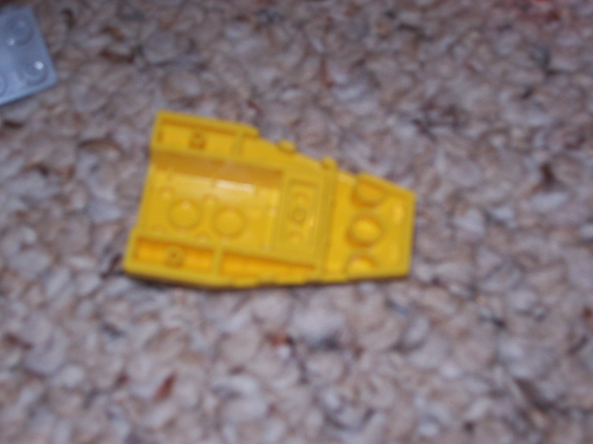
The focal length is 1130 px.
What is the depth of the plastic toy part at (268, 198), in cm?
20.3
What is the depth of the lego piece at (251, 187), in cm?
20.3
